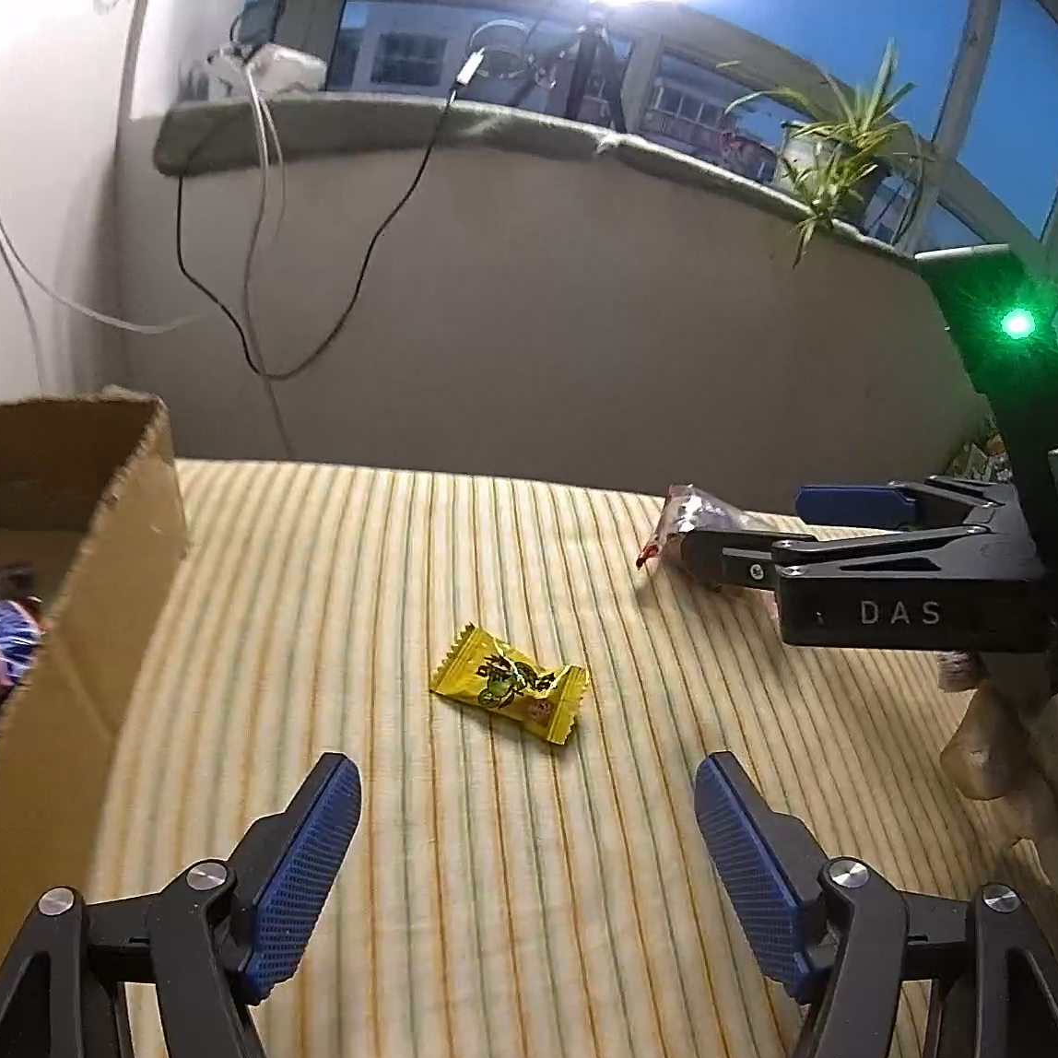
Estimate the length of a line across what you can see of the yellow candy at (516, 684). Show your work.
Physical span: about 4.8 cm
Edge pixels: (446, 654), (578, 711)
Span in pixels = sqrt((578 - 446)^2 + (711 - 654)^2) = 144 px
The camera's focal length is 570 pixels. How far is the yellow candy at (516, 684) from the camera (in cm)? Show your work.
Depth = focal length * physical span / span in pixels = 570 * 4.8 / 144 = 19.0 cm
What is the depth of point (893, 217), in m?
0.48
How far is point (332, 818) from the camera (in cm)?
9.8
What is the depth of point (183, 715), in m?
0.15
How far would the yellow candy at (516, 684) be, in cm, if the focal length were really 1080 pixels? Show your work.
Depth = focal length * physical span / span in pixels = 1080 * 4.8 / 144 = 36.0 cm
